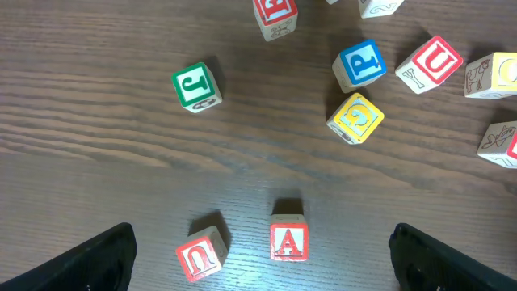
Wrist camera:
1. How would you describe where the cube at x=288, y=241 is, relative to the fingers, on all three gripper axes?
right: 0.9 inches, down: 3.4 inches and forward: 3.2 inches
